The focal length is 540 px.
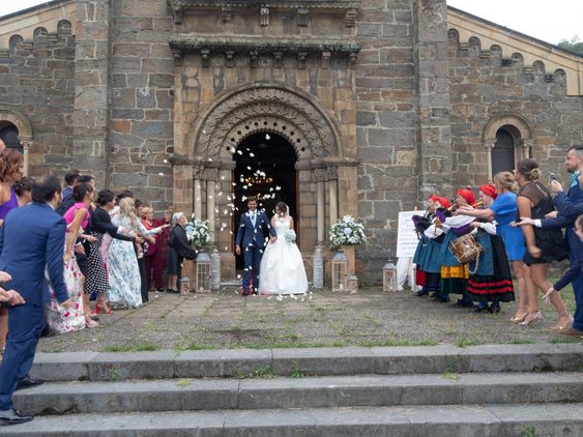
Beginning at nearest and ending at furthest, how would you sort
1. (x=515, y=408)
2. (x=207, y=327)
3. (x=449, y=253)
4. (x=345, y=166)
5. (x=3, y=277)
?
(x=3, y=277), (x=515, y=408), (x=207, y=327), (x=449, y=253), (x=345, y=166)

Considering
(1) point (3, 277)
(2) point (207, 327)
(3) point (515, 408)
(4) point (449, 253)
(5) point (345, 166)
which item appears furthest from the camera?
(5) point (345, 166)

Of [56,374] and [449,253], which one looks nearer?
[56,374]

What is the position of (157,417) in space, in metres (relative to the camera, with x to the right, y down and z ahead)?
(-1.15, 1.71, 4.68)

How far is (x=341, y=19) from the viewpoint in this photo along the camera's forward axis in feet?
43.8

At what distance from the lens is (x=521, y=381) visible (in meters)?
5.19

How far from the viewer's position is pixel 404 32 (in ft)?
44.9

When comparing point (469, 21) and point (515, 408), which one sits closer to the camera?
point (515, 408)

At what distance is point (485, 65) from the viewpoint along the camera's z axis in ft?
49.0

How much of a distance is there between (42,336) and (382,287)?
8.14 metres

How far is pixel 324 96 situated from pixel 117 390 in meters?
9.71

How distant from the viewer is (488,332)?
6670 mm

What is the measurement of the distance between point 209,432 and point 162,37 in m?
10.8

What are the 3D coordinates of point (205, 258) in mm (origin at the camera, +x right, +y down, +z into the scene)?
(-1914, 887, 12071)

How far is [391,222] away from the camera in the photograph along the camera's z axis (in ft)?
43.9

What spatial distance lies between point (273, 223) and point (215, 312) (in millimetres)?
3578

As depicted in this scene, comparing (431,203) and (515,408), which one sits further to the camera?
(431,203)

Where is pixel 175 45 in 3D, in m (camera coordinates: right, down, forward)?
(-2.69, -4.03, 12.51)

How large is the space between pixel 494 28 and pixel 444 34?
7.47 feet

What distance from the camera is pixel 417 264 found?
1073 centimetres

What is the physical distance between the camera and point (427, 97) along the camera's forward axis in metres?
13.2

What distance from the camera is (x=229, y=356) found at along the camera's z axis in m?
5.45

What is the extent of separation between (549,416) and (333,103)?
968cm
